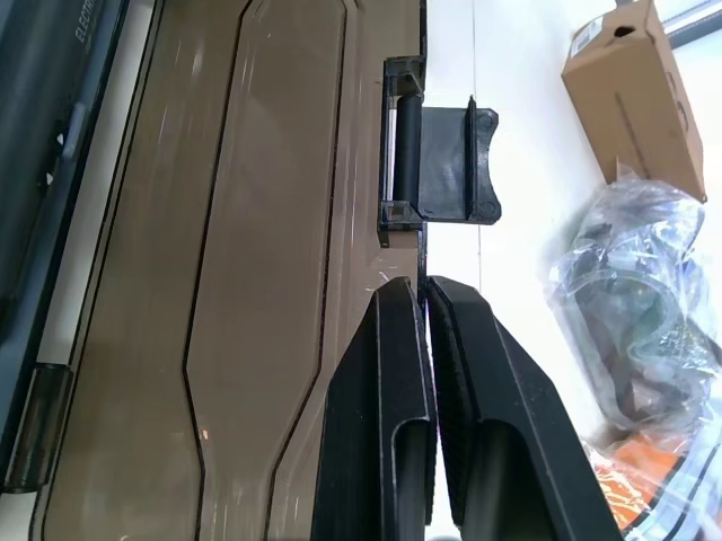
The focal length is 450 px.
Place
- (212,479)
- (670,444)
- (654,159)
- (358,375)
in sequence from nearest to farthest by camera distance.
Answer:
1. (358,375)
2. (212,479)
3. (670,444)
4. (654,159)

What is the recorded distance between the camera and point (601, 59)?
468mm

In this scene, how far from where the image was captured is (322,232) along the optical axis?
0.126 metres

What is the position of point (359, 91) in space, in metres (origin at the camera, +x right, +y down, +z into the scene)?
(0.001, -0.054, 0.134)

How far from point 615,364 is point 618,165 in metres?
0.273

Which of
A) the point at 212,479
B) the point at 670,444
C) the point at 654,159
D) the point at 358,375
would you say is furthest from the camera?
the point at 654,159

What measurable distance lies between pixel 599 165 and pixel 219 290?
1.769 ft

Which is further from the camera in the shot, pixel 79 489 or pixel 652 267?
pixel 652 267

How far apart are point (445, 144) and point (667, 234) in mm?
372

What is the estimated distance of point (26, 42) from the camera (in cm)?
12.1

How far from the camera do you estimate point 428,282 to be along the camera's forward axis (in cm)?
9.5

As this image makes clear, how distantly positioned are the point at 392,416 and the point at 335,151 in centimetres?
8.9

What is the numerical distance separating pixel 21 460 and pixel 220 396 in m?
0.053

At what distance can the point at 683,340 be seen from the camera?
35.1 centimetres

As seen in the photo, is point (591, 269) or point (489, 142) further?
point (591, 269)

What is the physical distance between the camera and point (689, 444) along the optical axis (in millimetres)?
364

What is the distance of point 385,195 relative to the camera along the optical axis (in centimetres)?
11.4

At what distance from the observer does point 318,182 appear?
0.421ft

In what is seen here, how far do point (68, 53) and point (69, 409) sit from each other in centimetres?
10.7

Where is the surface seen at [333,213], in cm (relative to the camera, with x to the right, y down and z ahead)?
(-0.6, -1.6, 12.6)

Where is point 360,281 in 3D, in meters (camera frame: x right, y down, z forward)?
(0.001, 0.003, 0.119)

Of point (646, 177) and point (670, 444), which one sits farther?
point (646, 177)

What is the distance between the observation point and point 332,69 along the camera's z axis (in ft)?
0.454
